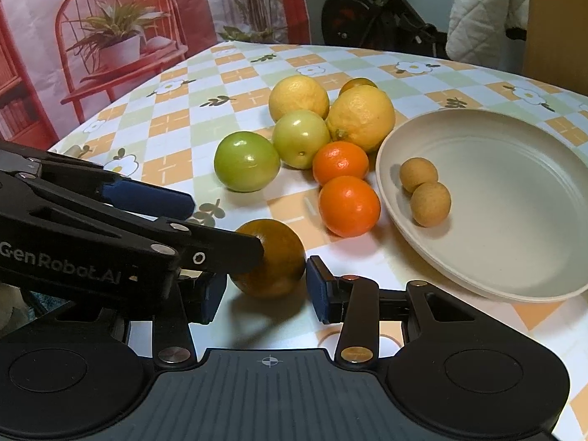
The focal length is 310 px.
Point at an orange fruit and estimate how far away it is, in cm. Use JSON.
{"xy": [348, 203], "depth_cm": 18.0}
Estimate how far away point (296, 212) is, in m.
0.226
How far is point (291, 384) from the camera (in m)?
0.049
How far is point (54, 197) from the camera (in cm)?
8.3
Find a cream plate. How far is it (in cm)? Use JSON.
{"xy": [526, 231], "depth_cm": 16.0}
